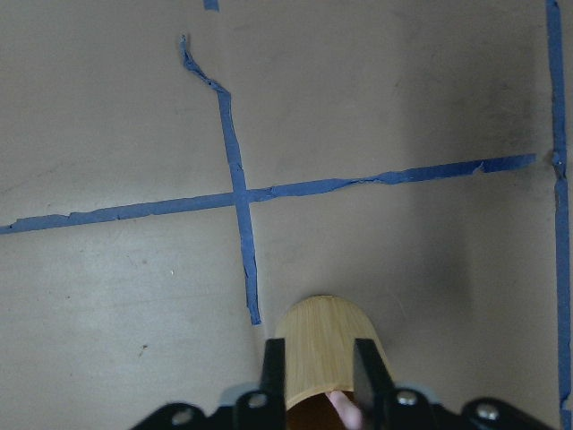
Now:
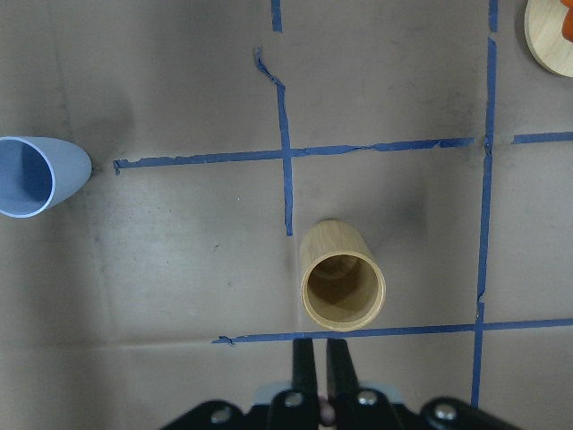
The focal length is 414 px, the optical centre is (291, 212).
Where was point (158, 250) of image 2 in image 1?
[54, 358]
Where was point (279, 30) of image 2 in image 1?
[215, 8]
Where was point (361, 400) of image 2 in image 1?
on the gripper
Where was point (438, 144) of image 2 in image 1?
[479, 168]
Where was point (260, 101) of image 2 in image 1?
[193, 119]
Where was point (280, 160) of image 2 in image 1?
[232, 209]
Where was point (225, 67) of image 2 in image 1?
[135, 70]
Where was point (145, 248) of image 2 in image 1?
[35, 356]
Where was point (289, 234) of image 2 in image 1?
[256, 322]
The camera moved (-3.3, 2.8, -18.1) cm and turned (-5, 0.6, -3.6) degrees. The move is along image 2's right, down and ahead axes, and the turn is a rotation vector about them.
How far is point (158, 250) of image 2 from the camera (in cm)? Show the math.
In image 1: (54, 358)
Lens distortion: small
With the camera's turn undone = (54, 358) rotated by (5, -0.6, 3.6) degrees = (47, 304)
Parallax in x = 47 - 158 = -111 px
Pixels from centre = 47 - 291 = -244 px
Depth = (focal length * move right - pixels from centre * move ahead) / parallax = (414 * (-3.3) - (-244) * (-18.1)) / (-111) = (-1366.2 - 4416.4) / (-111) = -5782.6 / (-111) = 52.1 cm
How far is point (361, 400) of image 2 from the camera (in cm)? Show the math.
In image 1: it moves with the camera, so can't triangulate
Depth ≈ 11.2 cm
